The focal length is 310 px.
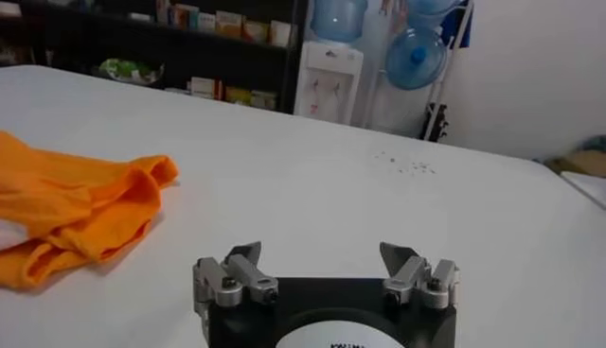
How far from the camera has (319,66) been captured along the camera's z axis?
58.17 inches

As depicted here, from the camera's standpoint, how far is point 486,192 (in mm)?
503

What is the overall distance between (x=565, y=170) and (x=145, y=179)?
2.117 m

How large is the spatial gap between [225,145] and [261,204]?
0.176m

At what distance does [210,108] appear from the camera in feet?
2.170

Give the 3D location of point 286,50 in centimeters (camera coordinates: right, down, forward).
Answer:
(-10.0, -63.2, 155.9)

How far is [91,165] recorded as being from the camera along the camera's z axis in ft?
1.201

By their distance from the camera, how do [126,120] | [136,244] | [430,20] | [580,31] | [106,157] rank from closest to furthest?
1. [136,244]
2. [106,157]
3. [126,120]
4. [430,20]
5. [580,31]

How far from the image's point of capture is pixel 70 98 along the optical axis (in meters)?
0.589

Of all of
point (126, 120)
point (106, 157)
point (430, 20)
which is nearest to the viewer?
point (106, 157)

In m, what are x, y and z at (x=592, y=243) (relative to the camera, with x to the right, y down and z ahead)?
(0.380, 0.088, 0.414)

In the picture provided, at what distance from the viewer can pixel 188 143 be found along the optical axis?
0.495 m

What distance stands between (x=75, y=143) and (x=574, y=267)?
2.159 feet

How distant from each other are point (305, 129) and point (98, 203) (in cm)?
40.4

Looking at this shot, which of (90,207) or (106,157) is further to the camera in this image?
(106,157)

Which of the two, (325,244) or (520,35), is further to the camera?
(520,35)

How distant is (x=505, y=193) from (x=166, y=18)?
1.938m

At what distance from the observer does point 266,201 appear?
14.99 inches

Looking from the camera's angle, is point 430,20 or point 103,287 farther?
point 430,20

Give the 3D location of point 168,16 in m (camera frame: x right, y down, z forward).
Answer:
(-0.788, -0.916, 1.771)

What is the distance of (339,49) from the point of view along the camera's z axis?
1449mm

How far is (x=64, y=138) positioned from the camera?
44.4 cm

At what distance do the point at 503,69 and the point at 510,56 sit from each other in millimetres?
72
